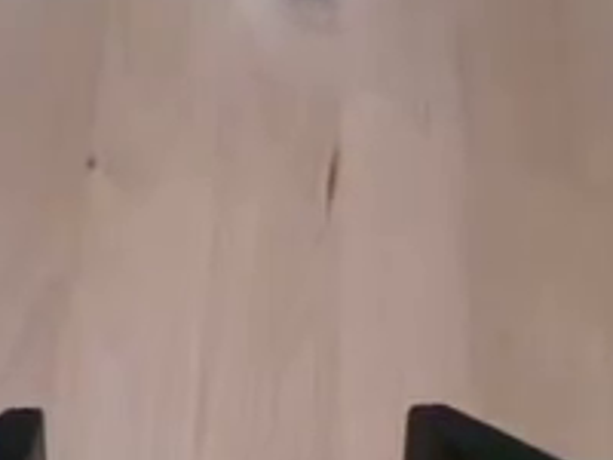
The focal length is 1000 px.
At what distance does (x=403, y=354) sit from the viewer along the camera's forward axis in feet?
1.145

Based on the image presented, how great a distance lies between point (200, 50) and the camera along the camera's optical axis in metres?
0.391

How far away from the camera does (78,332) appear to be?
0.322 metres

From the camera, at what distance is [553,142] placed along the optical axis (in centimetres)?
41.1

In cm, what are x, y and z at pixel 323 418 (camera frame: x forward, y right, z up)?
(33.0, 0.4, -6.2)

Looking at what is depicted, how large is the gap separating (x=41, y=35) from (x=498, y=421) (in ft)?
0.715

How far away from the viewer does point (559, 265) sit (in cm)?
38.3

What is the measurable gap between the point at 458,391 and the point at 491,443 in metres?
0.256

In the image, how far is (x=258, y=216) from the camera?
1.185 feet

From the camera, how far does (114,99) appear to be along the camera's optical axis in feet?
1.215

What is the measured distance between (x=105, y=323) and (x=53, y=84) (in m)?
0.099

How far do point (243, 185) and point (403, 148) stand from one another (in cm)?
6.6

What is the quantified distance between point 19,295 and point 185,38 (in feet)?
0.420

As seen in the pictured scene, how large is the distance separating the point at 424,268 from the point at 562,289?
0.168 feet

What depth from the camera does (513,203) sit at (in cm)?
39.2

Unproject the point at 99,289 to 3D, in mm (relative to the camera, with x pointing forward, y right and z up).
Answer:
(331, -71, -20)

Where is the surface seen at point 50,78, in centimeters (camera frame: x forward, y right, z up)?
(36.8, -9.7, 5.7)

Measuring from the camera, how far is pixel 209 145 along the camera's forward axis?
0.371m
